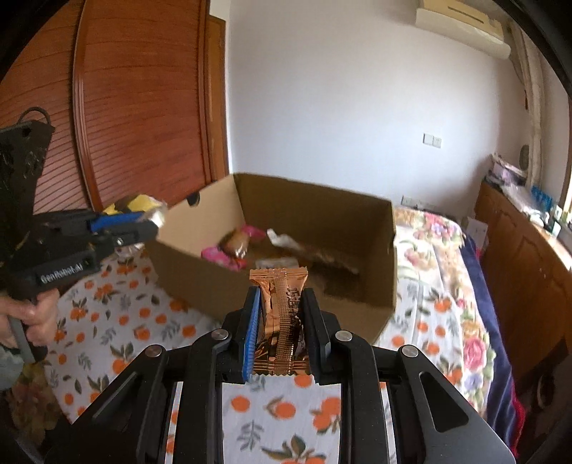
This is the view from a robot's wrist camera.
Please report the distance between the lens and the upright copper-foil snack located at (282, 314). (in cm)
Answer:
The upright copper-foil snack located at (282, 314) sits about 10.7 cm away.
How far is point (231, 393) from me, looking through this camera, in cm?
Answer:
19.5 cm from the camera.
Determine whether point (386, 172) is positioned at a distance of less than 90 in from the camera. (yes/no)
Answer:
Yes.
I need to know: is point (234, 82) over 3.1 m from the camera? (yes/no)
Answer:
No.
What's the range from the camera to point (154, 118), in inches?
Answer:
Looks like 29.5 in.
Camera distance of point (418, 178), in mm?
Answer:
Approximately 1596 mm.
